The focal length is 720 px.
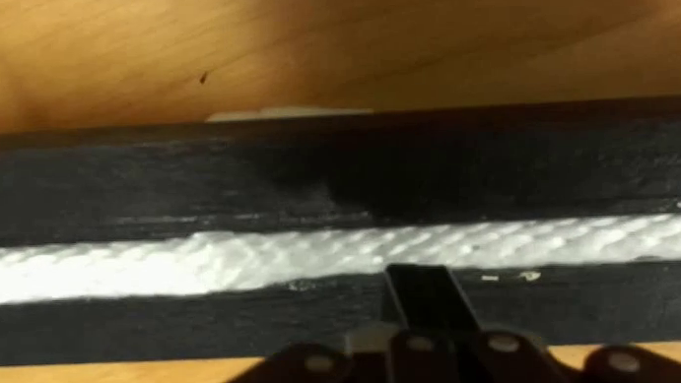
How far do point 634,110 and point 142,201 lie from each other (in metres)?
0.126

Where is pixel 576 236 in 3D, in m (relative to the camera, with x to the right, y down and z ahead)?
(0.061, 0.012, 0.194)

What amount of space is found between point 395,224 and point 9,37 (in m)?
0.133

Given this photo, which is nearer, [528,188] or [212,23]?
[528,188]

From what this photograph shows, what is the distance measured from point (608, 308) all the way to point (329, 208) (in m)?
0.083

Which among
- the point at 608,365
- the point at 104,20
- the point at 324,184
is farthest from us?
the point at 104,20

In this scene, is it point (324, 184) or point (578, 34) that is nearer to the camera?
point (324, 184)

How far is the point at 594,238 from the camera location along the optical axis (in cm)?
19.4

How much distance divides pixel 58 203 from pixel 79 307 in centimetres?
3.2

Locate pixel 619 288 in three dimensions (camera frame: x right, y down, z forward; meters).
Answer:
(0.075, 0.027, 0.201)

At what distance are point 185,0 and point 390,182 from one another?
3.42 inches

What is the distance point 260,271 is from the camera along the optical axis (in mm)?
195

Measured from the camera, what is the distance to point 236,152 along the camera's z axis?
182mm

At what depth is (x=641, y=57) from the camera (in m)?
0.229

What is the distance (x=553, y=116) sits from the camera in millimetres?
185

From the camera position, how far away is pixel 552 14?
0.732 ft

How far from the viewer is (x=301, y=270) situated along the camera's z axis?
7.68 inches

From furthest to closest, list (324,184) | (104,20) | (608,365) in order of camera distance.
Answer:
1. (104,20)
2. (324,184)
3. (608,365)

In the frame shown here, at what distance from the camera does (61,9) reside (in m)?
0.218

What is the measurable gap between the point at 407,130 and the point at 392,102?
0.053 meters

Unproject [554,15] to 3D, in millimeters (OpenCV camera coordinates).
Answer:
(63, -52, 223)

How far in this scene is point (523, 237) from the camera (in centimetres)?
19.3

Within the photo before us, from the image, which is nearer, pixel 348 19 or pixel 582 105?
pixel 582 105
